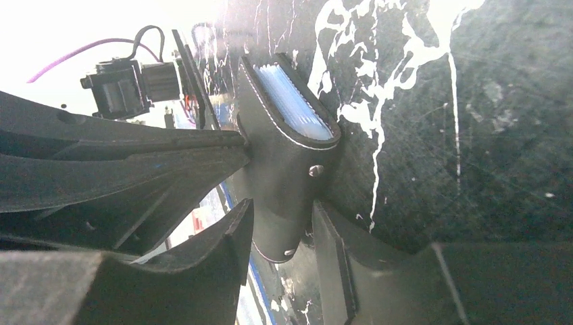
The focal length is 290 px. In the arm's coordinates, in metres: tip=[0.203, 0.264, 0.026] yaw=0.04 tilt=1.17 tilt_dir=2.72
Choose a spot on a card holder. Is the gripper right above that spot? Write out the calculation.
Card holder: at (281, 179)
Where the gripper would land: (283, 203)
Error right in the picture ≈ 0.006 m
Error up in the picture ≈ 0.018 m
Picture right, in the arm's axes = (cos(yaw), sin(yaw)) = (cos(0.04), sin(0.04)) = (0.999, 0.040)
Picture up, in the arm's axes = (-sin(yaw), cos(yaw)) = (-0.040, 0.999)
Move = error right × picture right + error up × picture up = 0.006 × (0.999, 0.040) + 0.018 × (-0.040, 0.999) = (0.005, 0.018) m
Goal = tip + move = (0.203, 0.264) + (0.005, 0.018) = (0.208, 0.282) m
Length of the move = √(0.005² + 0.018²) = 0.019 m
Lined up (within 0.02 m)? 0.019 < 0.02, so yes
